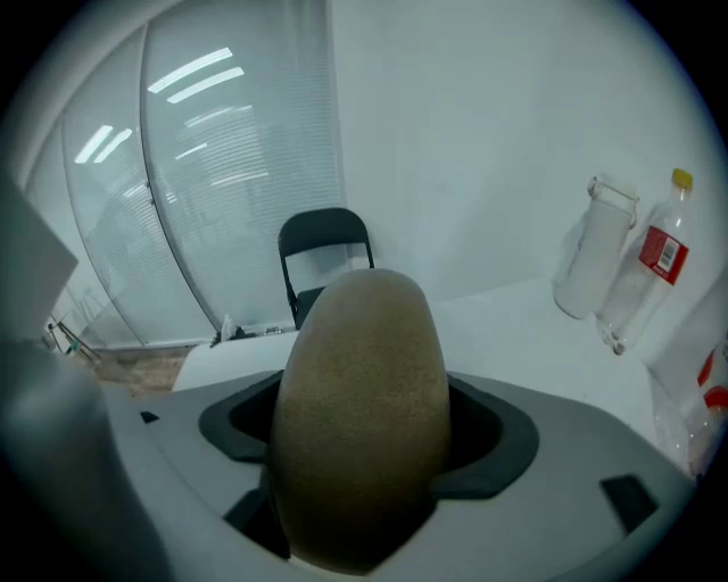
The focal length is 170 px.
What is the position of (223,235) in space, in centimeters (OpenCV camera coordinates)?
(-79.6, -29.7, 79.8)

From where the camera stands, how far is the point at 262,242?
87.9 centimetres

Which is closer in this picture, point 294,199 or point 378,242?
point 294,199

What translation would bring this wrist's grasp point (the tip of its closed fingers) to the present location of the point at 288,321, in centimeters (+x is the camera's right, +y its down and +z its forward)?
(-55.3, 19.3, 110.3)

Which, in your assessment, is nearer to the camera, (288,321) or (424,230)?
(424,230)

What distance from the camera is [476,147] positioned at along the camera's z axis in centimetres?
31.2

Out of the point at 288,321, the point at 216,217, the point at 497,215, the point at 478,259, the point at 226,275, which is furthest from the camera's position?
the point at 288,321

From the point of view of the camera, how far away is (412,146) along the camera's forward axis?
566 mm

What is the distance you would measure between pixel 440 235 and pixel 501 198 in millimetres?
261

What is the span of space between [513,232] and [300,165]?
911 millimetres

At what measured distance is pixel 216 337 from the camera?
1055 mm

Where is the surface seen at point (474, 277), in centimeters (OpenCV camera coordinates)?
(31.9, -2.9, 44.4)

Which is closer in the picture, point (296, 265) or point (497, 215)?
point (497, 215)

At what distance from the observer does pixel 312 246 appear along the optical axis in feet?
2.739

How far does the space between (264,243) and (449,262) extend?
93.6cm

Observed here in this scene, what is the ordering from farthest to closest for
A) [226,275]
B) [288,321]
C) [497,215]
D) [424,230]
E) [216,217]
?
[288,321]
[226,275]
[216,217]
[424,230]
[497,215]

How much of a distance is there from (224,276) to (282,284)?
0.387 m

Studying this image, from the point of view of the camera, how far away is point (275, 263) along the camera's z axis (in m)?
0.960

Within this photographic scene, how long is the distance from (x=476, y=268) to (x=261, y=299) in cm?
120.1

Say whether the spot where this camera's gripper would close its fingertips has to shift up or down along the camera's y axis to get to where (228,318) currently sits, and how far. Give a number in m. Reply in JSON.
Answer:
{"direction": "down", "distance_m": 0.145}

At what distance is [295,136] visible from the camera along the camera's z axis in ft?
2.094

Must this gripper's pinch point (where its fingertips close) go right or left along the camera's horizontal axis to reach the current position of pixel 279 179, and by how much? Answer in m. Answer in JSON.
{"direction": "left", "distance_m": 0.418}

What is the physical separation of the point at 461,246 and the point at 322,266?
813 mm

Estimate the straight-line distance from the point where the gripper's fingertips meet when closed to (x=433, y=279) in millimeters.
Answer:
627

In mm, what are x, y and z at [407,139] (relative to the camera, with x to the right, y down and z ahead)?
(184, -624, 576)

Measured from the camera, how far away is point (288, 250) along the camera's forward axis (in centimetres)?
79.1

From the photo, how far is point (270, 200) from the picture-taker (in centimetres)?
77.6
